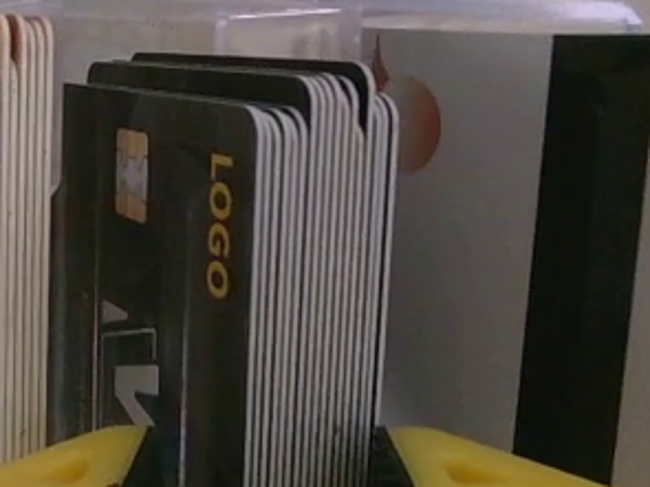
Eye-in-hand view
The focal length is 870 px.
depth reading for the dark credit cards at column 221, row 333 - 0.09m
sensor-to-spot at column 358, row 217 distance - 0.09m
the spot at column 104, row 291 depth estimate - 0.10m
